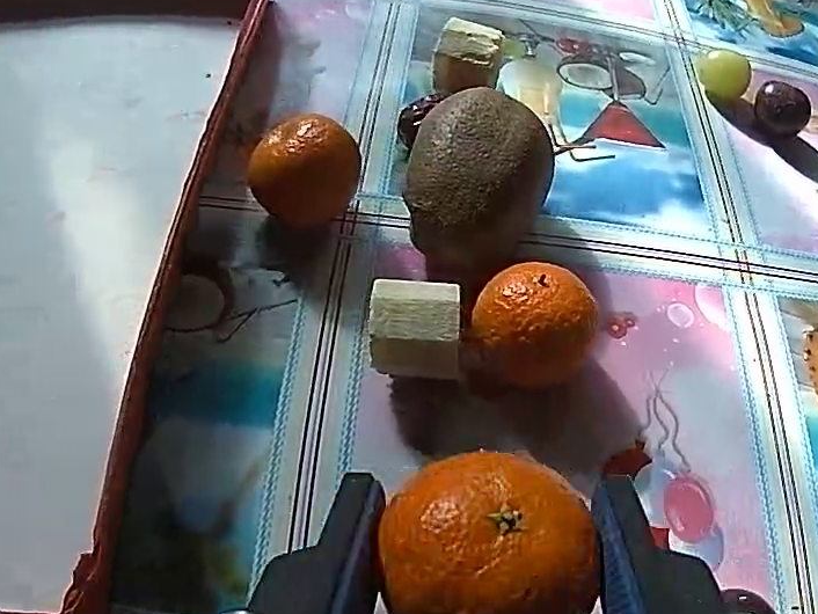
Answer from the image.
If the photo is cropped starting at the upper edge, would the kiwi be removed before the large orange located at (486, 548)?
Yes.

With view-space z negative in front of the camera, would the kiwi or the large orange located at (486, 548) have a z of smaller magnitude? Answer the kiwi or the large orange located at (486, 548).
The large orange.

Which statement about distance from the camera is false: the kiwi is nearer or the large orange located at (486, 548) is nearer?
The kiwi is nearer.

